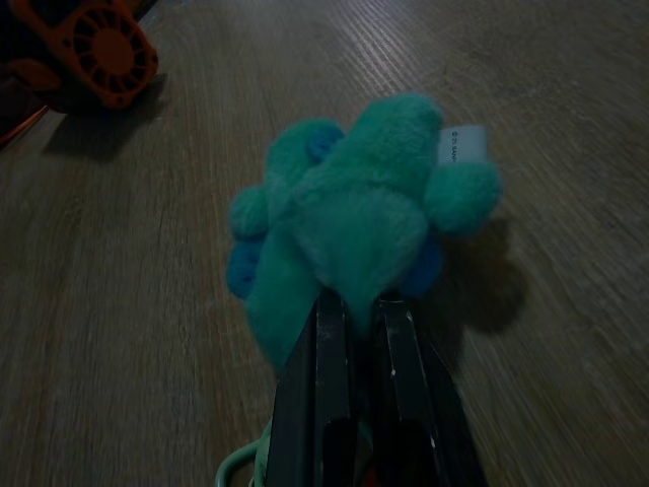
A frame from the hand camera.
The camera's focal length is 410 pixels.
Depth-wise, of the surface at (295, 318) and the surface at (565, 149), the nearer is the surface at (295, 318).
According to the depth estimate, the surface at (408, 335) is 3in from the camera.
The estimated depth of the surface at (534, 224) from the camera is 6in.
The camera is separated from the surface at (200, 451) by 6in.
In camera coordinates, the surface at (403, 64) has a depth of 9in.
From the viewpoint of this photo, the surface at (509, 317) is 5in away.
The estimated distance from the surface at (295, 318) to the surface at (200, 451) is 3in.
